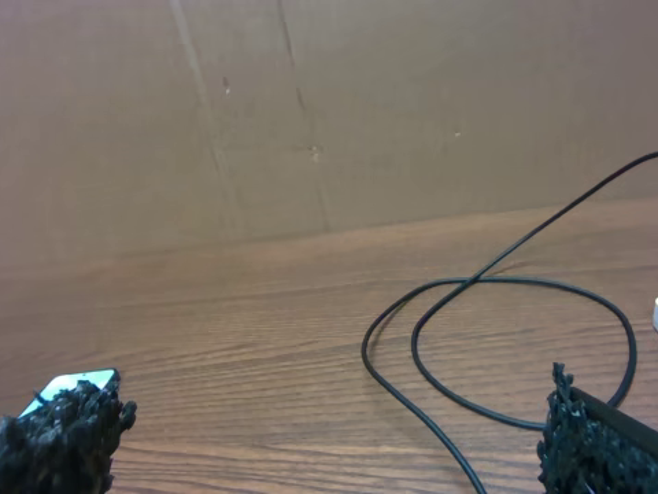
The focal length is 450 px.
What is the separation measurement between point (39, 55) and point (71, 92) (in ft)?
0.211

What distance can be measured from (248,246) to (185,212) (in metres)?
0.122

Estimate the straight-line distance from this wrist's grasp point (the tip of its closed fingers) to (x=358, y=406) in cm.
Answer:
26.5

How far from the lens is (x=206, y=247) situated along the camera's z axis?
713 mm

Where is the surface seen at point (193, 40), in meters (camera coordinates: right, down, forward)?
(-0.179, -0.274, 0.589)

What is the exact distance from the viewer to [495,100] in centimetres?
54.5

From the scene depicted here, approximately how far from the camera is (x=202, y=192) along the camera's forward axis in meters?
0.686

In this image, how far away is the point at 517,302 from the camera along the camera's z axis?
414 mm

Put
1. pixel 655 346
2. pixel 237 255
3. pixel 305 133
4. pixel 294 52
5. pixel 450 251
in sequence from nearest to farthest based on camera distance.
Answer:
pixel 655 346
pixel 450 251
pixel 294 52
pixel 305 133
pixel 237 255

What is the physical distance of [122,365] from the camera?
0.463m

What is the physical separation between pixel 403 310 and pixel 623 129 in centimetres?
36.0

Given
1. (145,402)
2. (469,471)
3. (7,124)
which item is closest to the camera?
(469,471)

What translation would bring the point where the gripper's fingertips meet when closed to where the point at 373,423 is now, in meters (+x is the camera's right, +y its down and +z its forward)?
(0.031, 0.095, 0.231)

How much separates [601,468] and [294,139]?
582 millimetres

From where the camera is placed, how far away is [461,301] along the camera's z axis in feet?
1.430

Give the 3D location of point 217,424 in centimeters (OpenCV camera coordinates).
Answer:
(-9.0, 14.3, 35.9)

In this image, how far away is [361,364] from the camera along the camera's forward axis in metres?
0.388

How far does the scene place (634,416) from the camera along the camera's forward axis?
28.4 centimetres

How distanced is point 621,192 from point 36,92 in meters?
0.837

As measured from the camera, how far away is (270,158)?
0.639 metres

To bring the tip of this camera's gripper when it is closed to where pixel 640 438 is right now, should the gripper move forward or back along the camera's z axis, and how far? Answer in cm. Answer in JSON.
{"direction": "back", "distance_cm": 2.7}

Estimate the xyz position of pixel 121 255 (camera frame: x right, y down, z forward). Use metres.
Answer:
(-0.352, 0.015, 0.760)

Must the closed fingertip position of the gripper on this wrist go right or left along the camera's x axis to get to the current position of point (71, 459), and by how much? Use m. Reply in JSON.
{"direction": "left", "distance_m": 0.047}

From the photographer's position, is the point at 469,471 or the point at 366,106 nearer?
the point at 469,471

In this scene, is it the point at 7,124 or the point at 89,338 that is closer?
the point at 89,338

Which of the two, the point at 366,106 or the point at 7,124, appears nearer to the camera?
the point at 366,106

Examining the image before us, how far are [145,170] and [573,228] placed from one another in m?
0.602
